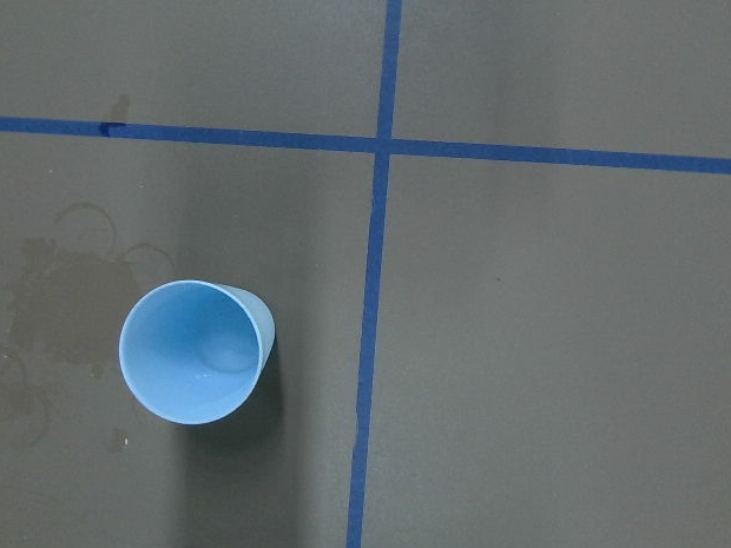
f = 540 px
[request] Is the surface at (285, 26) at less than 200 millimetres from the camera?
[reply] no
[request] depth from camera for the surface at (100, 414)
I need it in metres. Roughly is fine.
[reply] 0.38
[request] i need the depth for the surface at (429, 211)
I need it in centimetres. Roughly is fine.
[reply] 36
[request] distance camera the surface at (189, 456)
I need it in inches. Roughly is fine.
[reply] 15
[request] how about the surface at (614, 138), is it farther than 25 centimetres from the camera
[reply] yes
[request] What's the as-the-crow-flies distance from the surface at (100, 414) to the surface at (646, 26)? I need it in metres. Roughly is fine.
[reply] 0.45
